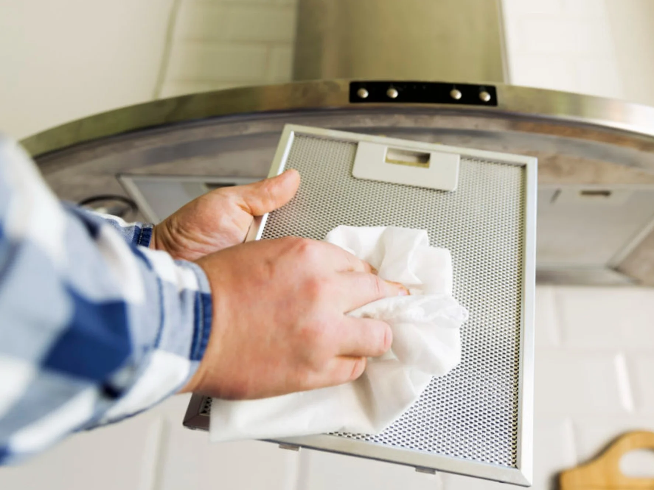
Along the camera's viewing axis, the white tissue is 18.6 inches out.
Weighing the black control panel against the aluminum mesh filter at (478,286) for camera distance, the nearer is the aluminum mesh filter.
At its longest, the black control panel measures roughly 6.1 inches.
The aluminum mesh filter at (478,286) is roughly 9.1 inches across.
